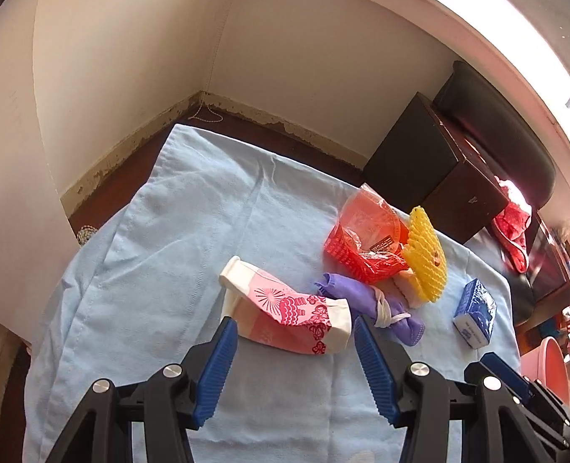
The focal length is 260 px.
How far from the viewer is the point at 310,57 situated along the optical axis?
3.153 feet

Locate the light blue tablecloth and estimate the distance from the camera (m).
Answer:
(166, 244), 0.175 m

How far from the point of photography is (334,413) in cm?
14.0

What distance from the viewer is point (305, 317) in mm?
140

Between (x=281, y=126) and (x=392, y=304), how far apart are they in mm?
1239

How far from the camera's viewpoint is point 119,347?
0.120 metres

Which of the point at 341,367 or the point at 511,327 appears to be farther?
the point at 511,327

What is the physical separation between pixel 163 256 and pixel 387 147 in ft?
3.612

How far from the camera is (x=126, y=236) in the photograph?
159 mm

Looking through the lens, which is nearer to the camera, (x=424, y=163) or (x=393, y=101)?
(x=424, y=163)

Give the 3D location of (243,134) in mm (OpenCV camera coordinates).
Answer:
(-203, -471, 1175)

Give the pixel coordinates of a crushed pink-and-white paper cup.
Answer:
(287, 315)

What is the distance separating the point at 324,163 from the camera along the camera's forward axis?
4.047ft

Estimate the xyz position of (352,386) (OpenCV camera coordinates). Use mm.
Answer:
(48, 110, 157)

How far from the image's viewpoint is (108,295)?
5.27 inches

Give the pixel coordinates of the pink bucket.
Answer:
[545, 366]

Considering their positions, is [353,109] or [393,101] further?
[353,109]

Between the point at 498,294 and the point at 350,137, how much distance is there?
1099mm

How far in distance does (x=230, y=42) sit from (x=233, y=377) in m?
1.305

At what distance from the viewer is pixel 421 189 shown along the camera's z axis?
1.898 ft
